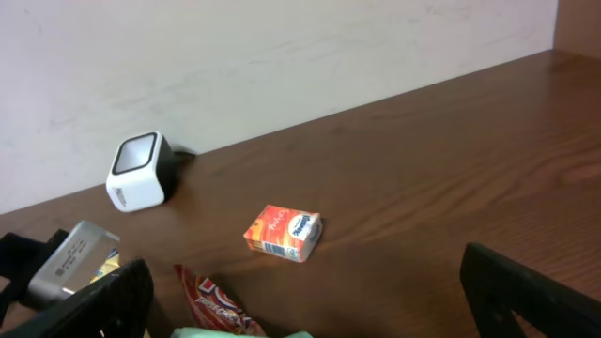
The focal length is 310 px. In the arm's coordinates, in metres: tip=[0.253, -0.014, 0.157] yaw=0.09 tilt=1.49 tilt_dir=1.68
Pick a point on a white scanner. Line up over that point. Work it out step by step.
White scanner: pixel (139, 172)
Where the gripper would land: below the image
Offset right in the image ≈ -0.279 m
Offset up in the image ≈ 0.338 m
Image right, in the arm's axes = (cos(yaw), sin(yaw)) = (cos(0.09), sin(0.09)) = (0.996, 0.090)
Image up, in the arm's axes = (-sin(yaw), cos(yaw)) = (-0.090, 0.996)
Move = offset right · image right + offset up · image up = -0.279 · (0.996, 0.090) + 0.338 · (-0.090, 0.996) = (-0.308, 0.312) m
New position = tip + move = (0.253, -0.014) + (-0.308, 0.312) = (-0.055, 0.298) m
Length of the move = √((-0.308)² + 0.312²) = 0.438 m
Lined up to begin with (within 0.02 m)? 0.438 ≥ 0.02, so no
